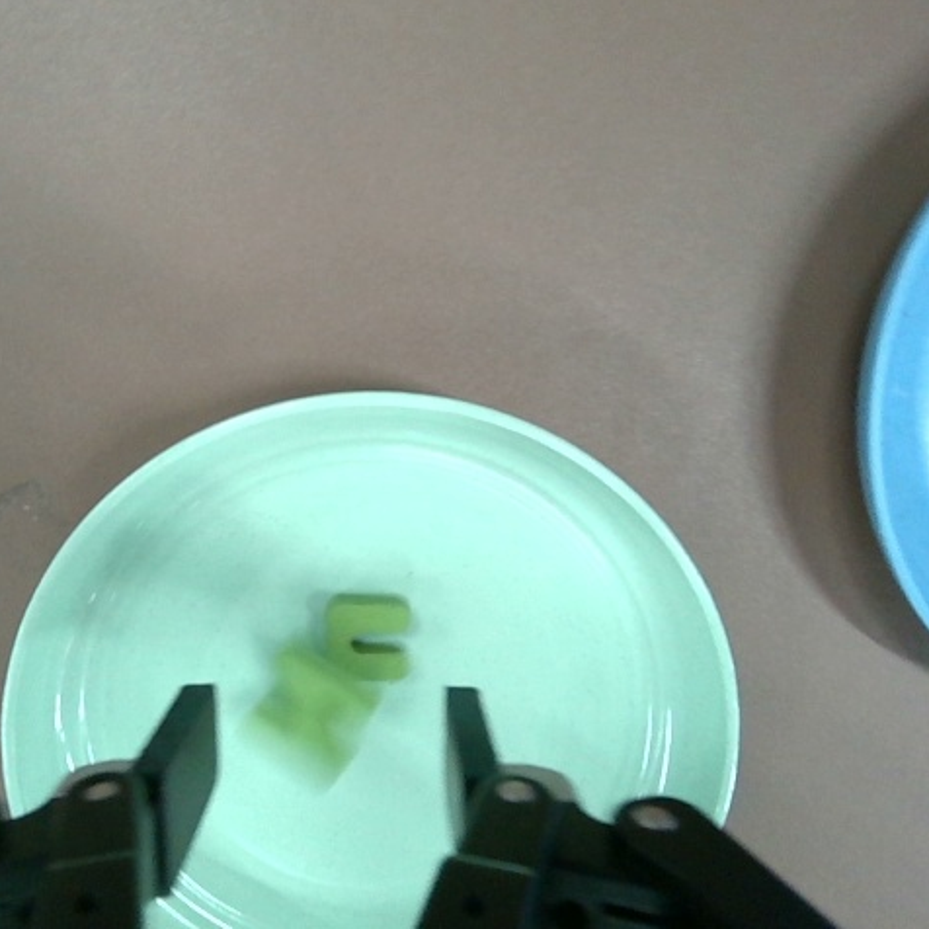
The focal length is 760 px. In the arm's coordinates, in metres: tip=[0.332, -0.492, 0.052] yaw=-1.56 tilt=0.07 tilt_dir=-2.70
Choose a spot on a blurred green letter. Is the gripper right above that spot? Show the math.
Blurred green letter: pixel (311, 707)
Where the gripper would land: (332, 670)
Gap right in the picture ≈ -0.006 m
Gap up in the picture ≈ -0.012 m
Picture right, in the arm's axes = (cos(yaw), sin(yaw)) = (cos(-1.56), sin(-1.56)) = (0.011, -1.000)
Picture up, in the arm's axes = (-sin(yaw), cos(yaw)) = (1.000, 0.011)
Move = gap right × picture right + gap up × picture up = -0.006 × (0.011, -1.000) + (-0.012) × (1.000, 0.011) = (-0.012, 0.006) m
New position = tip + move = (0.332, -0.492) + (-0.012, 0.006) = (0.320, -0.486) m
Distance to move = √((-0.012)² + 0.006²) = 0.013 m
Lined up (within 0.02 m)? 0.013 < 0.02, so yes
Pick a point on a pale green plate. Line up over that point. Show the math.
Pale green plate: pixel (584, 557)
Where the gripper would land: (332, 670)
Gap right in the picture ≈ 0.069 m
Gap up in the picture ≈ 0.030 m
Picture right, in the arm's axes = (cos(yaw), sin(yaw)) = (cos(-1.56), sin(-1.56)) = (0.011, -1.000)
Picture up, in the arm's axes = (-sin(yaw), cos(yaw)) = (1.000, 0.011)
Move = gap right × picture right + gap up × picture up = 0.069 × (0.011, -1.000) + 0.030 × (1.000, 0.011) = (0.031, -0.069) m
New position = tip + move = (0.332, -0.492) + (0.031, -0.069) = (0.363, -0.561) m
Distance to move = √(0.031² + (-0.069)²) = 0.076 m
Lined up before the move (within 0.02 m)? 0.076 ≥ 0.02, so no
